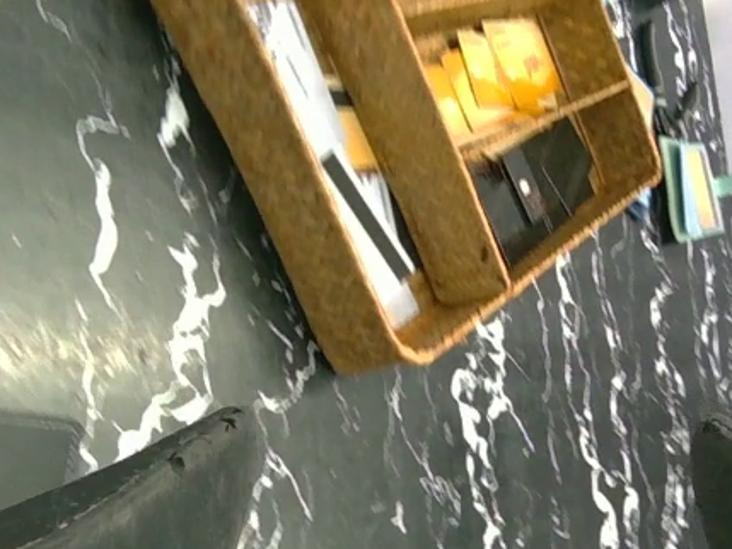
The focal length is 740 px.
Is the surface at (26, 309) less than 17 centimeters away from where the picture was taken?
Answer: No.
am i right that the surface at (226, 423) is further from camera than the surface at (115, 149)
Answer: No.
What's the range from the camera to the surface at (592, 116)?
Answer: 61.2 centimeters.
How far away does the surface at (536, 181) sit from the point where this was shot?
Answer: 55.1 centimeters.
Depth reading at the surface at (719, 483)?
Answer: 12.0 centimeters.
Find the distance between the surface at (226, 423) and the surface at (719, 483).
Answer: 8.8 centimeters.
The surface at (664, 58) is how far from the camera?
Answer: 79.8 centimeters.
